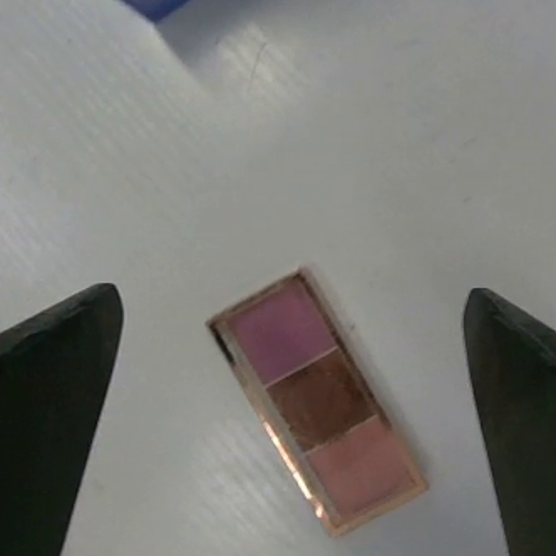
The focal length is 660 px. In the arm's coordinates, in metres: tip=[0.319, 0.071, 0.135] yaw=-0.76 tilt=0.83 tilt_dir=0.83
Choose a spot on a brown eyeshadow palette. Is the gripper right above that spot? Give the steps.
Brown eyeshadow palette: at (339, 444)
Spot straight below the gripper: (309, 251)
Gap right in the picture ≈ 0.014 m
Gap up in the picture ≈ -0.078 m
Picture right, in the arm's axes = (cos(yaw), sin(yaw)) = (cos(-0.76), sin(-0.76)) = (0.725, -0.689)
Picture up, in the arm's axes = (-sin(yaw), cos(yaw)) = (0.689, 0.725)
Move = gap right × picture right + gap up × picture up = 0.014 × (0.725, -0.689) + (-0.078) × (0.689, 0.725) = (-0.044, -0.066) m
Target = tip + move = (0.319, 0.071) + (-0.044, -0.066) = (0.275, 0.005) m
Distance to move = √((-0.044)² + (-0.066)²) = 0.079 m
Lined up (within 0.02 m)? 0.079 ≥ 0.02, so no
